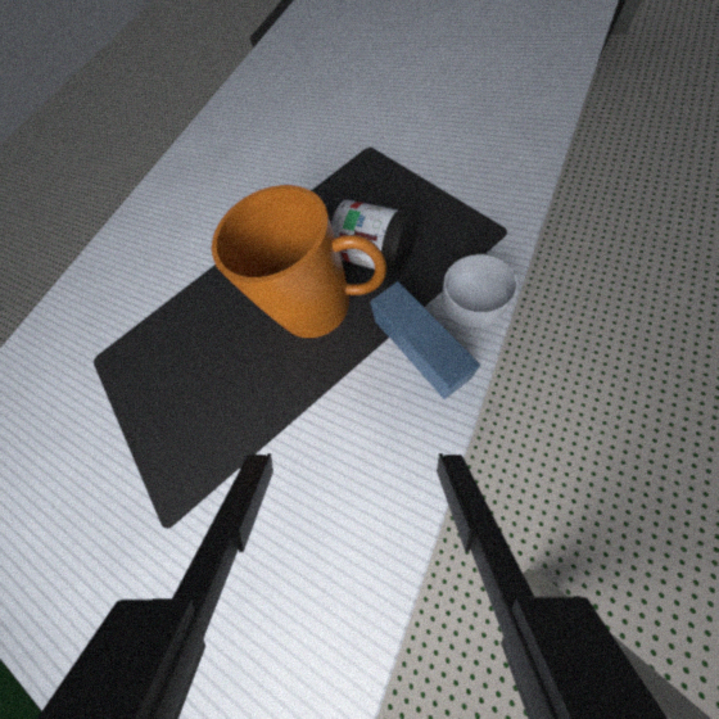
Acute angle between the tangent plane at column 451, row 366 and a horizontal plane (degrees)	0
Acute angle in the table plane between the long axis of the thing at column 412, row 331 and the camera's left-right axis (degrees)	54
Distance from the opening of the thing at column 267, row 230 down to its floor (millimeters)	100
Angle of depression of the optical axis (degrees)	67
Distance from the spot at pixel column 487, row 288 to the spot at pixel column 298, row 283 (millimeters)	186
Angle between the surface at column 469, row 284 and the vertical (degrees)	90
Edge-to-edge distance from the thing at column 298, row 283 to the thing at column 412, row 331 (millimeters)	9
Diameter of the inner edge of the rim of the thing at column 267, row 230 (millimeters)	84
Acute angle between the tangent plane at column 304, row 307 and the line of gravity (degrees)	3
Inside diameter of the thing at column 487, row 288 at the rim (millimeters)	60
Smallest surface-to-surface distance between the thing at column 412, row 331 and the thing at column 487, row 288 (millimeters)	28
